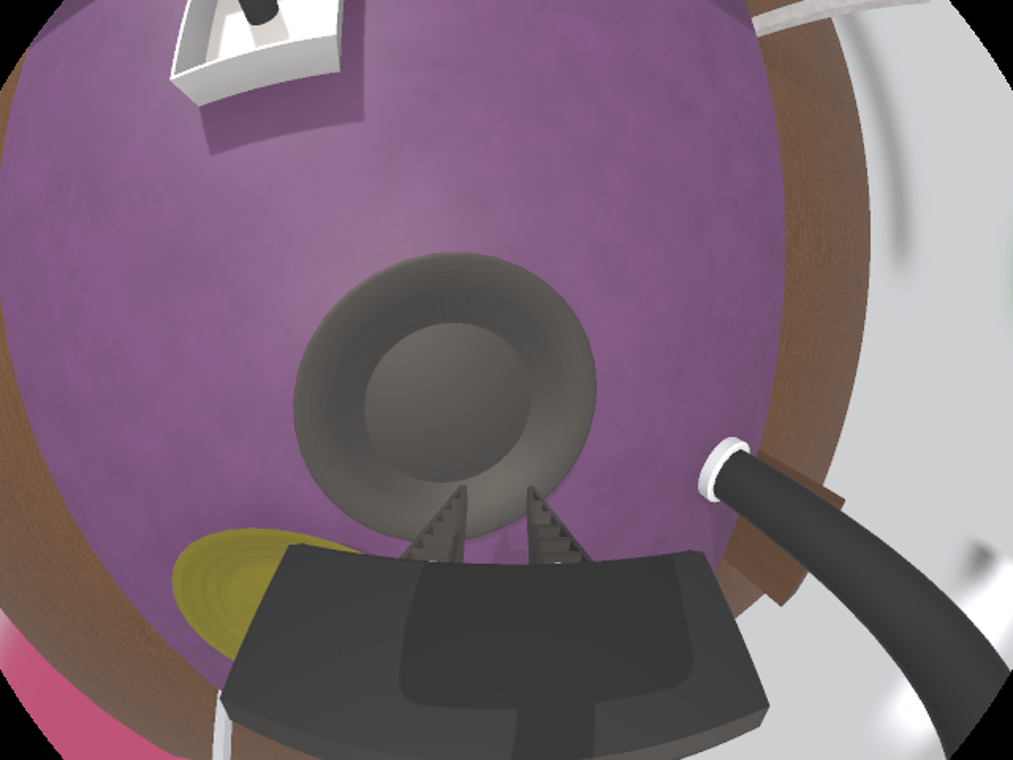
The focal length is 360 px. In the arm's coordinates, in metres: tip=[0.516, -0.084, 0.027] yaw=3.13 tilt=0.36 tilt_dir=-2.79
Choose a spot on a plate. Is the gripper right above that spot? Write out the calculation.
Plate: pixel (443, 393)
Spot straight below the gripper: (443, 399)
Offset right in the image: about 0.000 m
Offset up in the image: about 0.004 m
Image right, in the arm's axes = (cos(yaw), sin(yaw)) = (cos(3.13), sin(3.13)) = (-1.000, 0.012)
Image up, in the arm's axes = (-sin(yaw), cos(yaw)) = (-0.012, -1.000)
Move = offset right * image right + offset up * image up = 0.000 * (-1.000, 0.012) + 0.004 * (-0.012, -1.000) = (0.000, -0.004) m
Goal = tip + move = (0.516, -0.084) + (0.000, -0.004) = (0.516, -0.088) m
Distance to move = sqrt(0.000^2 + (-0.004)^2) = 0.004 m
Lined up (within 0.02 m)? 0.004 < 0.02, so yes
